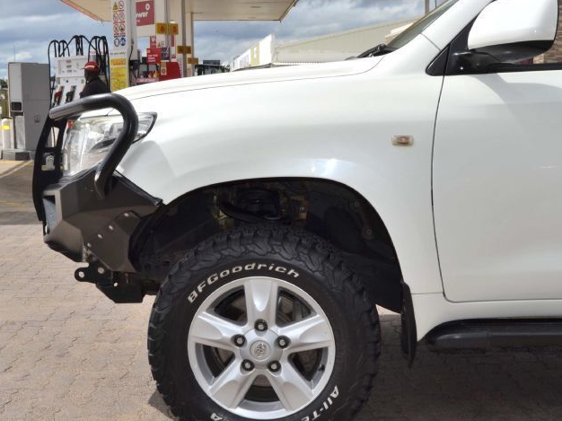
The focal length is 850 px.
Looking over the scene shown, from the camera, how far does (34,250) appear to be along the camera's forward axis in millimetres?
8171

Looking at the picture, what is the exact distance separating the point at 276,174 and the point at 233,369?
78cm

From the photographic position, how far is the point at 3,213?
1090cm

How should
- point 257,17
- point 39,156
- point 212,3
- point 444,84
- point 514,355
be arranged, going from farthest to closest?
point 257,17
point 212,3
point 514,355
point 39,156
point 444,84

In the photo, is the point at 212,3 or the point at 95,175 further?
the point at 212,3

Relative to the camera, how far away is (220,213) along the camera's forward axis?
3.75 metres

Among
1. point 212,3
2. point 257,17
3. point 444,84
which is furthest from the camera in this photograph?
point 257,17

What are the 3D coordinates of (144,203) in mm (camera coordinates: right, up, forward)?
(-518, 27, 3211)

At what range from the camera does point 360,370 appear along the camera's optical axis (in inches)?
126

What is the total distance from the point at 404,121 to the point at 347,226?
2.10 feet

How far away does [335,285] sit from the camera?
3.18 m

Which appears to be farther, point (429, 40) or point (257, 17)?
point (257, 17)

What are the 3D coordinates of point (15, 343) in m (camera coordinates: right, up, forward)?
(-1.57, -0.79, 5.03)

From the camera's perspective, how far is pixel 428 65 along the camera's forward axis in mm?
3211

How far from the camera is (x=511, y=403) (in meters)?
3.96

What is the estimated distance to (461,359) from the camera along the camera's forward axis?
466 cm

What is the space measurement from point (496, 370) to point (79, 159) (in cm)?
242

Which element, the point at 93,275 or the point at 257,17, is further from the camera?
the point at 257,17

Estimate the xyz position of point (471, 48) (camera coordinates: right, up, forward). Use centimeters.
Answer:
(69, 59, 305)

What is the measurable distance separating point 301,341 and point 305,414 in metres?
0.28

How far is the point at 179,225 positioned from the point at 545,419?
1.81 metres

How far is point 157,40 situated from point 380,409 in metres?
19.7

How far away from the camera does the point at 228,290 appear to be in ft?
10.6
